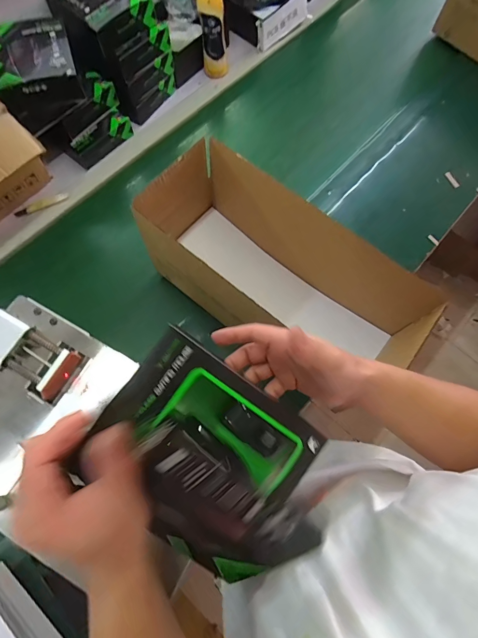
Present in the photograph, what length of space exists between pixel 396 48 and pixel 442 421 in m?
1.263

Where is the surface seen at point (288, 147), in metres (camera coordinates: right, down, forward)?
(0.145, -0.499, 1.034)

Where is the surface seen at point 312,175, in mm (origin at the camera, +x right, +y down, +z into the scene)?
(207, -407, 1007)

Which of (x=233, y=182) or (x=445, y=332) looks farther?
(x=445, y=332)

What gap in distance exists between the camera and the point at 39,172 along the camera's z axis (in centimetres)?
83.5

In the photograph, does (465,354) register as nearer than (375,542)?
No

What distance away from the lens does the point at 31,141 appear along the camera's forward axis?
0.685 meters

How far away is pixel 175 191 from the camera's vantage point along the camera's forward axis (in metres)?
0.628

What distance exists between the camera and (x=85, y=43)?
0.784 meters

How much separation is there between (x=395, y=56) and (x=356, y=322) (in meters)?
0.908

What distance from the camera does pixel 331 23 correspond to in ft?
3.677

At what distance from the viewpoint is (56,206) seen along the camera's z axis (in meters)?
0.853

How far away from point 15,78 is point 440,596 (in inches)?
37.27

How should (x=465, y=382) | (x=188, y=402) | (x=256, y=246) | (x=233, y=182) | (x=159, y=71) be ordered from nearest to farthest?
(x=188, y=402) → (x=233, y=182) → (x=256, y=246) → (x=159, y=71) → (x=465, y=382)

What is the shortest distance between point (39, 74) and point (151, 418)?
0.744 m

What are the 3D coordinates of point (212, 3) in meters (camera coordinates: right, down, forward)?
(-0.064, -0.750, 0.845)

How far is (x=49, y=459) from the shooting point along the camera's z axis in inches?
8.83

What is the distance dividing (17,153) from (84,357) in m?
0.499

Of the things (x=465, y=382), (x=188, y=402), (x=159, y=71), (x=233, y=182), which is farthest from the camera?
(x=465, y=382)

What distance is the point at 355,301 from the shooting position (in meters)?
0.715

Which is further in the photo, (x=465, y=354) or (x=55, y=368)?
(x=465, y=354)

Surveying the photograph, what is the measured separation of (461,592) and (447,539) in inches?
1.25

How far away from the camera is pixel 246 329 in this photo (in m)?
0.369
